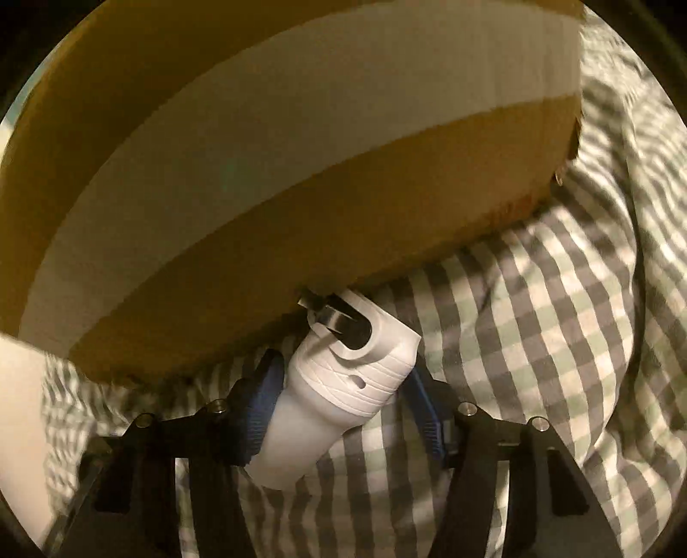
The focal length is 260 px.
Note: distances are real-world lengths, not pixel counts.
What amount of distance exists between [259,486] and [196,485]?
0.248 ft

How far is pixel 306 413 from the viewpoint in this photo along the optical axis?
0.092 meters

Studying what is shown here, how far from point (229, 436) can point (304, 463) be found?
0.143 ft

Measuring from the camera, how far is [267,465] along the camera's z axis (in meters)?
0.091

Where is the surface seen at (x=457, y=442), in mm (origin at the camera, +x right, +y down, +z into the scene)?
(35, 48, 66)

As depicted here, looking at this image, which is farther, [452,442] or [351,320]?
[351,320]

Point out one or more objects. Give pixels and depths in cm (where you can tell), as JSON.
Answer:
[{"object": "box wall", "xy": [301, 193]}, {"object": "white bottle", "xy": [344, 386], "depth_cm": 9.0}]

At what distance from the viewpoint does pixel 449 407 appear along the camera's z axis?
0.255 feet

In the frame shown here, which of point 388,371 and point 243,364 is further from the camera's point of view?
point 243,364

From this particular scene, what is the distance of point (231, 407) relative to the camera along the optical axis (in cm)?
7.7

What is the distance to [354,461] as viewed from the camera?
0.317 feet

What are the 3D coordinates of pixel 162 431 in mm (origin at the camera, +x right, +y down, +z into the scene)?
(-61, 49, 65)

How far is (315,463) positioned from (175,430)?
0.064 metres

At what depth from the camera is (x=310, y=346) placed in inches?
3.76

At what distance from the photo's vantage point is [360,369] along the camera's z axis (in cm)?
9.0

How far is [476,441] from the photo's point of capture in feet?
0.201

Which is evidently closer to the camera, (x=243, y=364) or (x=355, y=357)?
(x=355, y=357)
